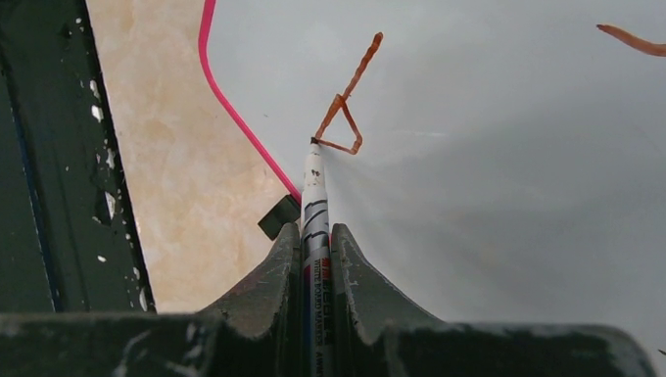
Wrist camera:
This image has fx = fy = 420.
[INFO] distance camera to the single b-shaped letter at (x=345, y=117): 16.6 cm
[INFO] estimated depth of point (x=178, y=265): 26.9 cm
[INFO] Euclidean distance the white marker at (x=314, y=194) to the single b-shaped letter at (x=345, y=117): 3.4 cm
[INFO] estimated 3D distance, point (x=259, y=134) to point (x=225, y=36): 5.1 cm
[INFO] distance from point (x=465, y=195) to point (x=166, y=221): 19.7 cm
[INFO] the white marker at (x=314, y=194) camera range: 15.6 cm
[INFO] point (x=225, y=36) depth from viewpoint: 19.5 cm
